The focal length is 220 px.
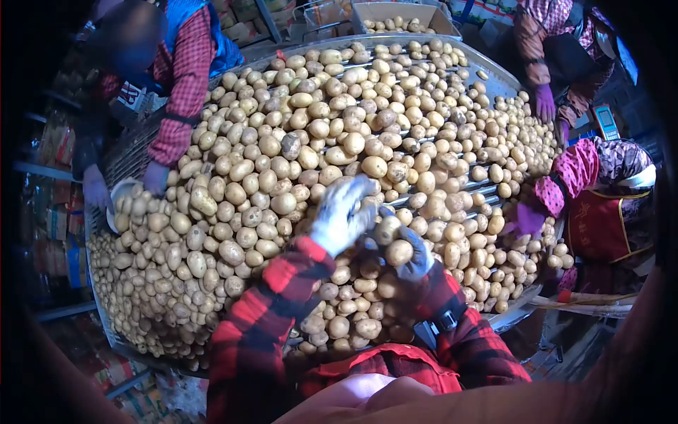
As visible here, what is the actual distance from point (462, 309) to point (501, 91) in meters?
0.815

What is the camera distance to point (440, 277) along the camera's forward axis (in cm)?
37.5

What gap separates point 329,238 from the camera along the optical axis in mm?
350

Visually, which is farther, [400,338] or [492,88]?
[492,88]

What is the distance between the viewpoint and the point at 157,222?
437mm

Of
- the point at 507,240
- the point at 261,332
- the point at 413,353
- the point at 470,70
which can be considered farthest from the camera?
the point at 470,70

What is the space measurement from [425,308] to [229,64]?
1030 millimetres

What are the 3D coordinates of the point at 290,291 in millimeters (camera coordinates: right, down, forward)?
(-78, 116, 326)

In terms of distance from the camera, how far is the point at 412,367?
0.729 feet

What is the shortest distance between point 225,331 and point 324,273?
19.8 centimetres

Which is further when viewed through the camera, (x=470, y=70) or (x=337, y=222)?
(x=470, y=70)

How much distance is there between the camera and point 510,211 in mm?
472

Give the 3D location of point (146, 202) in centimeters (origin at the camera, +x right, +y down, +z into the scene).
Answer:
(-52.5, -4.1, 41.2)

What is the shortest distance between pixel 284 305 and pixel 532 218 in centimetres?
60.2

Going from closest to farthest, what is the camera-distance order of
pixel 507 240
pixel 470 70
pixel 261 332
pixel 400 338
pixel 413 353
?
pixel 413 353
pixel 261 332
pixel 400 338
pixel 507 240
pixel 470 70

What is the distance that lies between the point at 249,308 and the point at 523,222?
25.15 inches

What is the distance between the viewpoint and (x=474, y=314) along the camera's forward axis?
327 millimetres

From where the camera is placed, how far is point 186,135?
447 millimetres

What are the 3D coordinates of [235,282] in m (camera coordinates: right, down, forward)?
(-0.247, 0.152, 0.457)

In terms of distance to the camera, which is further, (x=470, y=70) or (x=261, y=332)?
(x=470, y=70)

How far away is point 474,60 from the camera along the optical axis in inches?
21.72

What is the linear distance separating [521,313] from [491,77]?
86.6 centimetres

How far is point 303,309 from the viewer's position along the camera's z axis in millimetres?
376
